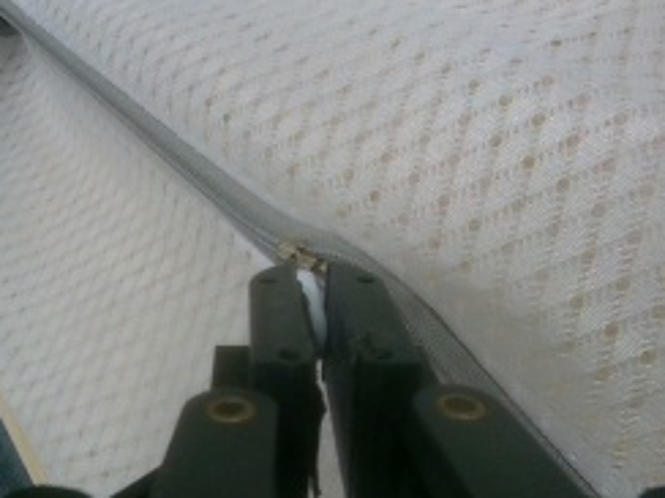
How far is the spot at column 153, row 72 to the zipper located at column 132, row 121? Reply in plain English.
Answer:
The Euclidean distance from the spot at column 153, row 72 to the zipper located at column 132, row 121 measures 1.9 cm.
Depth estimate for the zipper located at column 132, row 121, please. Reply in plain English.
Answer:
The distance between the lens and the zipper located at column 132, row 121 is 18.1 cm.
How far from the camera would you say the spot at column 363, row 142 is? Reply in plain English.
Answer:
From the lens, the spot at column 363, row 142 is about 15.0 cm away.
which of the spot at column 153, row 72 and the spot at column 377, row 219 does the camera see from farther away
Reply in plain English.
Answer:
Between the spot at column 153, row 72 and the spot at column 377, row 219, the object deeper in the scene is the spot at column 153, row 72.
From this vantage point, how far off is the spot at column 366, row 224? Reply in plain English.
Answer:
In this image, the depth of the spot at column 366, row 224 is roughly 13.9 cm.
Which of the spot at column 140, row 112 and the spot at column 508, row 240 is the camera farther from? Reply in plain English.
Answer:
As for the spot at column 140, row 112 and the spot at column 508, row 240, the farther away is the spot at column 140, row 112.
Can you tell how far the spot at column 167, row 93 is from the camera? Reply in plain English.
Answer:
From where the picture was taken, the spot at column 167, row 93 is about 16.8 cm away.
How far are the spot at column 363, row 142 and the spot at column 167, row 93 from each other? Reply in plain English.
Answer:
Straight-line distance, the spot at column 363, row 142 to the spot at column 167, row 93: 6.1 cm.
